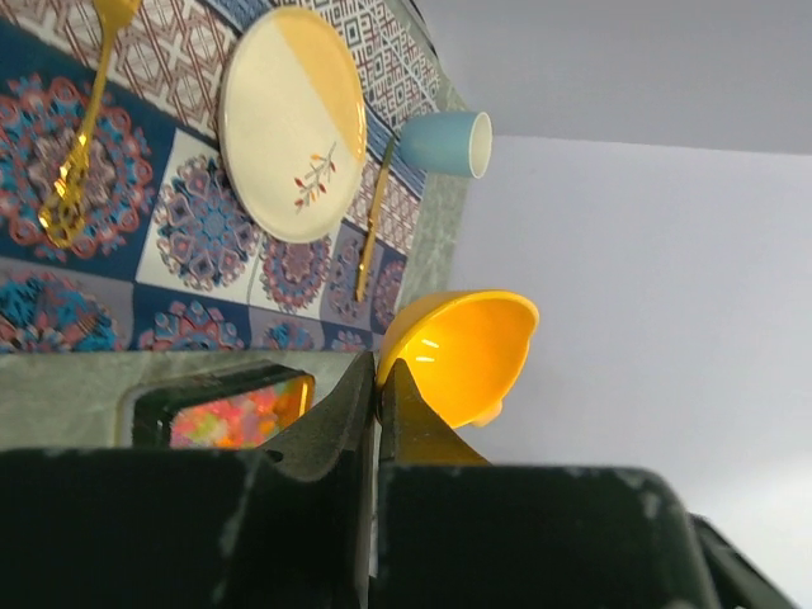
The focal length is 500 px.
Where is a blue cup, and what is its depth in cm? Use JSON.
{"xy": [444, 140], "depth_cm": 61.8}
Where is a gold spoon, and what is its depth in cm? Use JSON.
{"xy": [372, 235], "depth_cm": 63.1}
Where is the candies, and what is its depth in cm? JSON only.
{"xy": [234, 411], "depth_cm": 45.8}
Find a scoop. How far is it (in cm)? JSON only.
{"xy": [463, 349], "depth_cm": 17.7}
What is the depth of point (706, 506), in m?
0.77
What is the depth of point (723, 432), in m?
0.76
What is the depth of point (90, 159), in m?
0.31
